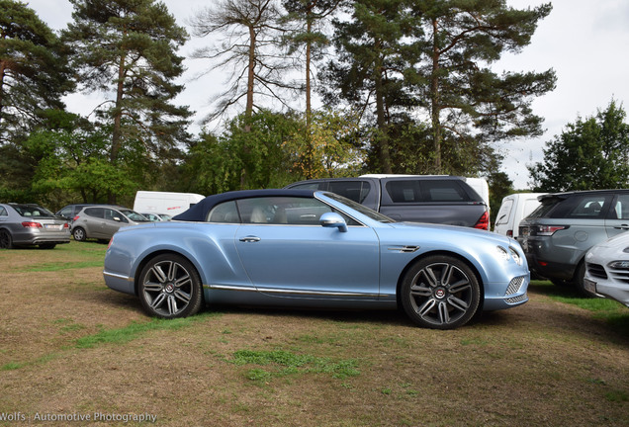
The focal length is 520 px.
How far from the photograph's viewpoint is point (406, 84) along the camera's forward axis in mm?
29641

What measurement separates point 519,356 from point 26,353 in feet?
13.8

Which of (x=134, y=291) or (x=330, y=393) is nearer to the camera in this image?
(x=330, y=393)

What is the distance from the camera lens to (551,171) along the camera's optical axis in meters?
45.2

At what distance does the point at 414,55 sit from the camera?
94.4 ft

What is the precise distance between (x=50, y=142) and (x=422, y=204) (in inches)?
1425

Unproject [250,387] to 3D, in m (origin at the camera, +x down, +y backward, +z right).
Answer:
(1.21, -3.61, -0.44)

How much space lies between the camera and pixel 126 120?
37781 millimetres

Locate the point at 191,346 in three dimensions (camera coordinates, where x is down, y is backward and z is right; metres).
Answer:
(1.16, -4.56, -1.08)

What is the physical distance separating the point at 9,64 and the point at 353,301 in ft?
127

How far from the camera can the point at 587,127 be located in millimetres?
42062

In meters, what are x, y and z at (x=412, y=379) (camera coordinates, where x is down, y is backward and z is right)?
(1.21, -3.82, 0.72)

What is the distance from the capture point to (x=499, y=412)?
10.6 ft

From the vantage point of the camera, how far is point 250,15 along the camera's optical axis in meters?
32.1

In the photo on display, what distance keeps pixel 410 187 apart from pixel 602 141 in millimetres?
39067

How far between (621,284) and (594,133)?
137ft

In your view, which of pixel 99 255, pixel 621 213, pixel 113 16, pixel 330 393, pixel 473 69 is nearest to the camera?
pixel 330 393

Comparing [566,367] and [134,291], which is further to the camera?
[134,291]

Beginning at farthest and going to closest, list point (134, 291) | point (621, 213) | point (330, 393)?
point (621, 213)
point (134, 291)
point (330, 393)

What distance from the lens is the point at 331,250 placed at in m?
5.57

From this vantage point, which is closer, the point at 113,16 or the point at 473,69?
the point at 473,69

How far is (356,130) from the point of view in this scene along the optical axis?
3164 cm

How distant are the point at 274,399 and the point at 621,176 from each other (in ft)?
146
